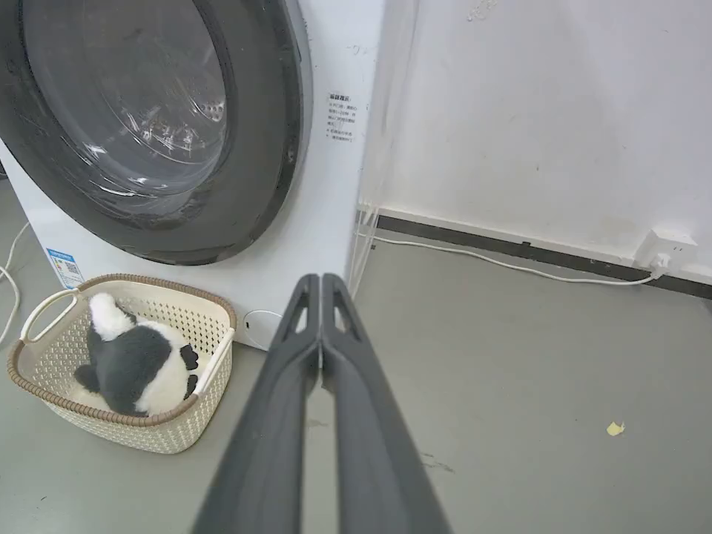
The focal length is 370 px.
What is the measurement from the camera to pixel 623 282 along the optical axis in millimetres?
998

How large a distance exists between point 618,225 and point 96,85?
3.633ft

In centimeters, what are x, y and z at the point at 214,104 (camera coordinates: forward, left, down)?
(44.0, 17.8, -20.5)

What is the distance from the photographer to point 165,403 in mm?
520

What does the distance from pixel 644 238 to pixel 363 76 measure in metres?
0.915

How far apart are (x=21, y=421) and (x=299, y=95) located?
67.1 cm

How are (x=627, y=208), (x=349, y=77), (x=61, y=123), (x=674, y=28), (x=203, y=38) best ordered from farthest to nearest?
1. (x=627, y=208)
2. (x=674, y=28)
3. (x=61, y=123)
4. (x=203, y=38)
5. (x=349, y=77)

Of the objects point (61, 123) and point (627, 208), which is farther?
point (627, 208)

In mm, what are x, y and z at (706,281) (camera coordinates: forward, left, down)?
(963, -859, 36)

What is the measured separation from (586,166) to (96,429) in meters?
1.070

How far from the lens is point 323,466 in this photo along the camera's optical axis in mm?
556

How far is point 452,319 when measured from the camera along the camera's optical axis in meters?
0.845

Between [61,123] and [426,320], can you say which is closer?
[61,123]

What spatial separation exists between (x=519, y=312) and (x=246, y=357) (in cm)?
62.0

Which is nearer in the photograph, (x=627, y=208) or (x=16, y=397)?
(x=16, y=397)

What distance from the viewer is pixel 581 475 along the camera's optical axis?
610 millimetres

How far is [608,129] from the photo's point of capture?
816 mm

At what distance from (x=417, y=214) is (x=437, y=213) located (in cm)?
5.2

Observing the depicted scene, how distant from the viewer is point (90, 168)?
487mm

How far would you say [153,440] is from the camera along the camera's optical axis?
0.468 m

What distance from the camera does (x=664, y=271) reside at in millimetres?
939

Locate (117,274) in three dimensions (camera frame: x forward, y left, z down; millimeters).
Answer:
(593, 417, 12)

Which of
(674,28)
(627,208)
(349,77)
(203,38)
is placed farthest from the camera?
(627,208)
